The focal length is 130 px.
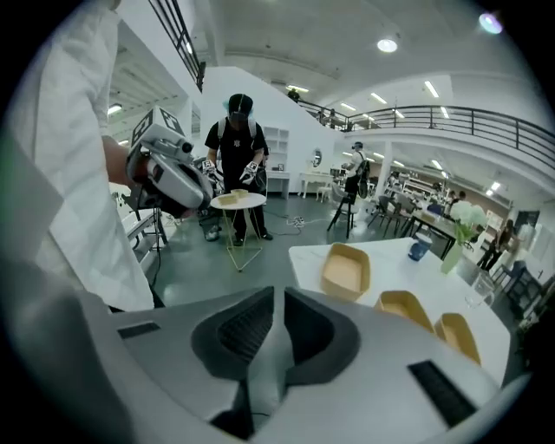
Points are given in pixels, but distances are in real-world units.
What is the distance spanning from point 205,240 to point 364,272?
1.797 metres

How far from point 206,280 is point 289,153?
365.6 cm

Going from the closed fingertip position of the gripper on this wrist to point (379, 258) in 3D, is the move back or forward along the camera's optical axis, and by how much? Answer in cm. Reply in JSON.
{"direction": "forward", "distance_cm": 27.2}

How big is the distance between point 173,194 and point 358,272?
43.8 cm

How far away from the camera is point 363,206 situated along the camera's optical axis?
3533 millimetres

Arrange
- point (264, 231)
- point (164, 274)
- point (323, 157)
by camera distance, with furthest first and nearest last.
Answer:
point (323, 157) → point (264, 231) → point (164, 274)

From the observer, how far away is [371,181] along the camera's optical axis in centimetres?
397.7

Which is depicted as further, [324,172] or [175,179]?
[324,172]

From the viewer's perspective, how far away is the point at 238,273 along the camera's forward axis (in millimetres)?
1217

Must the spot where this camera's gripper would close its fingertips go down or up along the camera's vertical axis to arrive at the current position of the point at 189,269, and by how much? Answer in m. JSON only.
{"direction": "down", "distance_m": 0.438}

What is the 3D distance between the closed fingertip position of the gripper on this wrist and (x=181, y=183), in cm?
13.8

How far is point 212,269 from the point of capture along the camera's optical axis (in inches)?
47.56

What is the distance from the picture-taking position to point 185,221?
2009mm

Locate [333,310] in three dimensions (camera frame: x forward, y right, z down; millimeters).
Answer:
(66, 32, 53)

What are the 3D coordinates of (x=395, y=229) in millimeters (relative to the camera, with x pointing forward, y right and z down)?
(2146, 2393, 155)

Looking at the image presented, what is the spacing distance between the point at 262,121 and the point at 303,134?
1269mm

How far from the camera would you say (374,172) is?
4012mm

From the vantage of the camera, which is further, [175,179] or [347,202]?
[347,202]

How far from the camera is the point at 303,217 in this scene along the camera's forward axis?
103.54 inches

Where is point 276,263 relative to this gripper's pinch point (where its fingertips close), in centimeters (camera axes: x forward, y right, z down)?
(131.2, -2.8, 41.2)

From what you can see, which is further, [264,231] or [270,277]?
[264,231]

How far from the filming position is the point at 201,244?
1.520 m

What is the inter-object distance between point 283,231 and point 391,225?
8.452 feet

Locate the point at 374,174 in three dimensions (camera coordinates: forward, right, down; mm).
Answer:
(4012, 3485, -1733)

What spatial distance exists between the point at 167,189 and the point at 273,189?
3.802m

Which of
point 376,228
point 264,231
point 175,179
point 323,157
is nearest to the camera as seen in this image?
point 175,179

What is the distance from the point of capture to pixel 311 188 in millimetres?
4002
